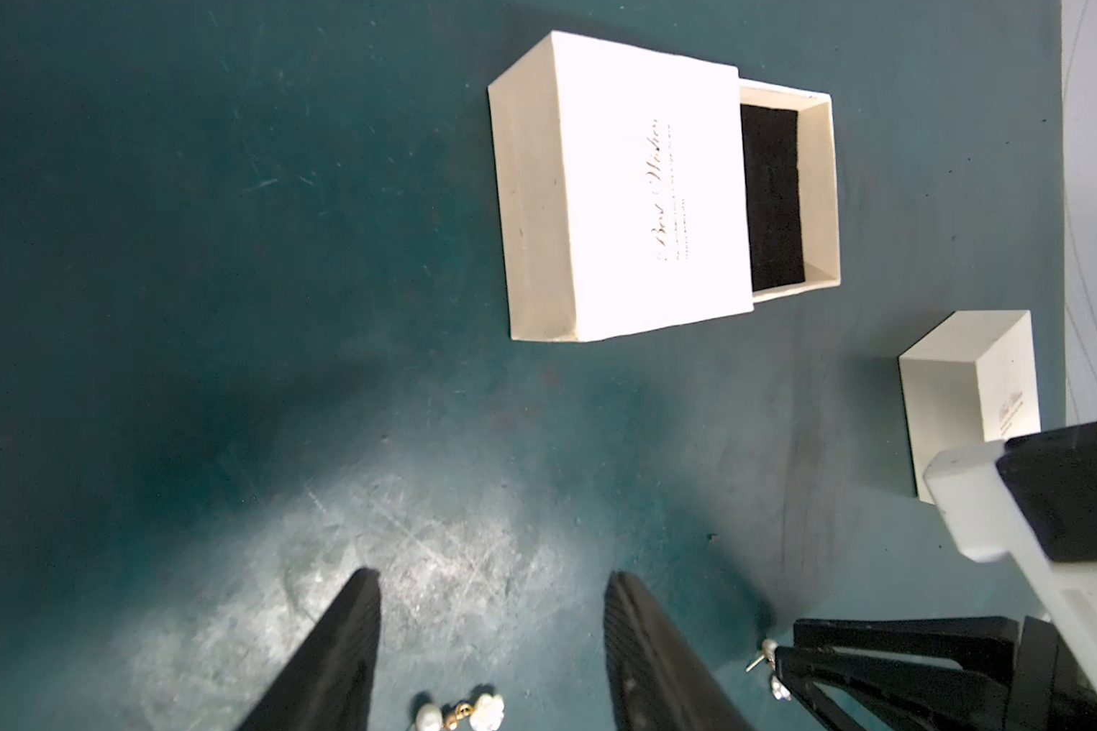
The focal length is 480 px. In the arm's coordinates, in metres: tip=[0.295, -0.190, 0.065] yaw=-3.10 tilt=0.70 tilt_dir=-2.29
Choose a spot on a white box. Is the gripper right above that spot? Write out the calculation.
White box: at (969, 374)
Going straight down, the gripper lands at: (402, 513)
Offset right in the image ≈ 0.309 m
Offset up in the image ≈ 0.029 m
Image right, in the arm's axes = (cos(yaw), sin(yaw)) = (cos(-3.10), sin(-3.10)) = (-0.999, -0.042)
Image up, in the arm's axes = (-sin(yaw), cos(yaw)) = (0.042, -0.999)
Move = offset right * image right + offset up * image up = 0.309 * (-0.999, -0.042) + 0.029 * (0.042, -0.999) = (-0.307, -0.042) m
New position = tip + move = (0.295, -0.190) + (-0.307, -0.042) = (-0.012, -0.232) m
Distance to move = sqrt((-0.307)^2 + (-0.042)^2) = 0.310 m
Lined up (within 0.02 m)? 0.310 >= 0.02, so no
